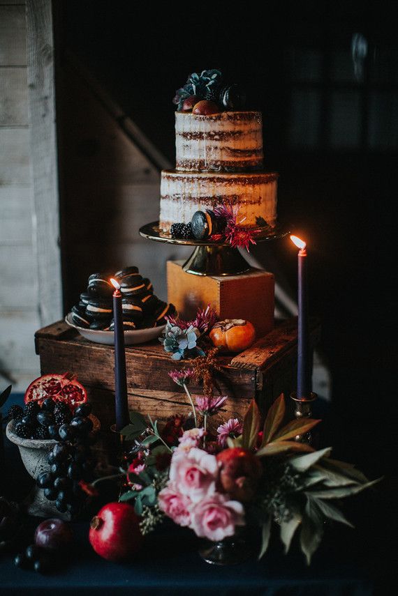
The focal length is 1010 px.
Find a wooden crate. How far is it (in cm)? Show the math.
Pixel: (156, 364)
Endpoints: (41, 369), (295, 373)
Size in pixels = √((295 - 41)² + (373 - 369)²) = 254 px
Actual size ≈ 45.0 cm
Depth = focal length · actual size / size in pixels = 1010 · 45.0 / 254 = 178.9 cm
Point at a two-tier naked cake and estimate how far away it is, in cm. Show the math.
Pixel: (216, 162)
Endpoints: (202, 72), (241, 224)
Size in pixels = √((241 - 202)² + (224 - 72)²) = 157 px
Actual size ≈ 27.1 cm
Depth = focal length · actual size / size in pixels = 1010 · 27.1 / 157 = 174.3 cm
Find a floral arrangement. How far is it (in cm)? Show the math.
Pixel: (236, 473)
Endpoints: (131, 454), (372, 484)
Size in pixels = √((372 - 131)² + (484 - 454)²) = 243 px
Actual size ≈ 34.4 cm
Depth = focal length · actual size / size in pixels = 1010 · 34.4 / 243 = 143.0 cm
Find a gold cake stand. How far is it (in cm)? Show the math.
Pixel: (214, 250)
Endpoints: (139, 233), (286, 235)
Size in pixels = √((286 - 139)² + (235 - 233)²) = 147 px
Actual size ≈ 26.5 cm
Depth = focal length · actual size / size in pixels = 1010 · 26.5 / 147 = 182.1 cm
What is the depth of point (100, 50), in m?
2.083
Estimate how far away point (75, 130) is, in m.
2.138
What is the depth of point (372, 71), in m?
2.051
